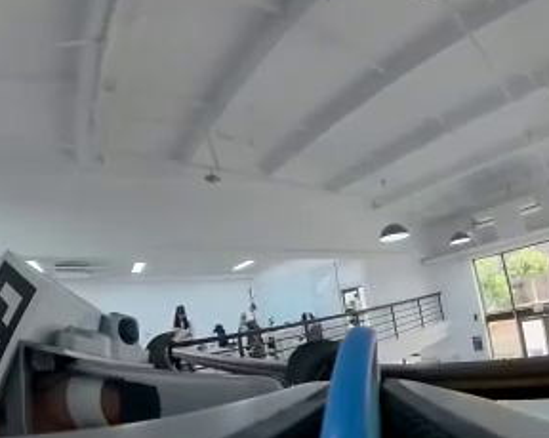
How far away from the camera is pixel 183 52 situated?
278.5cm

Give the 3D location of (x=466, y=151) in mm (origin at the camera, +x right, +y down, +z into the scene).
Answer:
(3330, -1305, 4348)

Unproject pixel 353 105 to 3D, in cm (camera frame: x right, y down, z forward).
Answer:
(94.1, -146.4, 348.8)

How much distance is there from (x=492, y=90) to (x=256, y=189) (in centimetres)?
400.2

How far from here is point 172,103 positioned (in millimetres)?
3462

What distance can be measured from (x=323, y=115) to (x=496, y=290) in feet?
17.282

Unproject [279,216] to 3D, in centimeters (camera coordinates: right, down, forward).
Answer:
(7.7, -5.1, 512.5)

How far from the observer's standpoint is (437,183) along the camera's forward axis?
5043mm

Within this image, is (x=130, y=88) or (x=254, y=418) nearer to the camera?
(x=254, y=418)

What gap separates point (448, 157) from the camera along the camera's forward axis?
4528 millimetres

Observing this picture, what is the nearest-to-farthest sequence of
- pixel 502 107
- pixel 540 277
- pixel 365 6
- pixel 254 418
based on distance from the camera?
1. pixel 254 418
2. pixel 365 6
3. pixel 502 107
4. pixel 540 277

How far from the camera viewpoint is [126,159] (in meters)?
4.146

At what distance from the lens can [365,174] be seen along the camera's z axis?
5012 millimetres

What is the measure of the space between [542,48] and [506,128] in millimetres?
1617

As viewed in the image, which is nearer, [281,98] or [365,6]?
[365,6]

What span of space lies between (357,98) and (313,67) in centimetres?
71.5

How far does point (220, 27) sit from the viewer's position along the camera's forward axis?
2.547 m

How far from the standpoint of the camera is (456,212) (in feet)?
18.907

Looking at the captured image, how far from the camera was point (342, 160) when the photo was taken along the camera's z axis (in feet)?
16.484

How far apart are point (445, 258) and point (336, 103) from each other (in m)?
4.588

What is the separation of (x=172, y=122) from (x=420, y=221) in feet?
18.056

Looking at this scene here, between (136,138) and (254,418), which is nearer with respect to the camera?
(254,418)

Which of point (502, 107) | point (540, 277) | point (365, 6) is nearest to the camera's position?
point (365, 6)
